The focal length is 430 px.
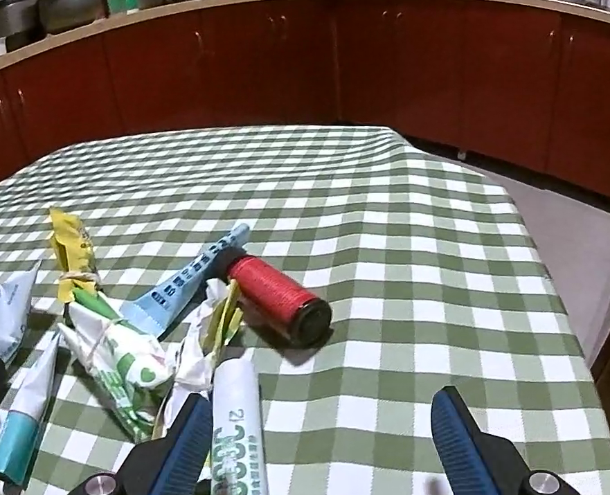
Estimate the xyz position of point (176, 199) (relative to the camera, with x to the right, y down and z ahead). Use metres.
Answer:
(-0.102, -0.039, 0.328)

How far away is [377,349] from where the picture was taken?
172 mm

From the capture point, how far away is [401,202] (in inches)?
10.88

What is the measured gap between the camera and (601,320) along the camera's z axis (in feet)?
3.089

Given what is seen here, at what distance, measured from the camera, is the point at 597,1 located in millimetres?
1310

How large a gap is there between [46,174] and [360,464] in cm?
55.7

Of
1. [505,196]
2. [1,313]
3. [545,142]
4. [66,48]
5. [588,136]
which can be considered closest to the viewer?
[1,313]

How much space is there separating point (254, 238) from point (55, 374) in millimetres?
144

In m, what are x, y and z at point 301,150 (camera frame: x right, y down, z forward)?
(-0.004, -0.100, 0.432)

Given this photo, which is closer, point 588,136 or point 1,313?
point 1,313

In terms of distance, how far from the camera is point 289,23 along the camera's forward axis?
1643 millimetres

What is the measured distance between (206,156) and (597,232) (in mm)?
1416

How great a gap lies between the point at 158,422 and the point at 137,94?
139.4cm

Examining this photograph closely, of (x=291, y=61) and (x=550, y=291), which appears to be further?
(x=291, y=61)

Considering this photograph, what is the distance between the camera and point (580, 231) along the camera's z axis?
128.2cm

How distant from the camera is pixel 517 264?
216 mm

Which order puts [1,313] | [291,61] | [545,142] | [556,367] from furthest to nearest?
[291,61] > [545,142] > [1,313] > [556,367]

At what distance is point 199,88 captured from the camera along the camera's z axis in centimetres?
146.1

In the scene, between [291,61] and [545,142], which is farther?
[291,61]

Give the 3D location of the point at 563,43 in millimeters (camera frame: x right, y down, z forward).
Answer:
(902, -764, 1191)

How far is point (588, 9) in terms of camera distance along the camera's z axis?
1.051 meters

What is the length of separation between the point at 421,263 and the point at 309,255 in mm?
64

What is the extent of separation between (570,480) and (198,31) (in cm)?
161.0
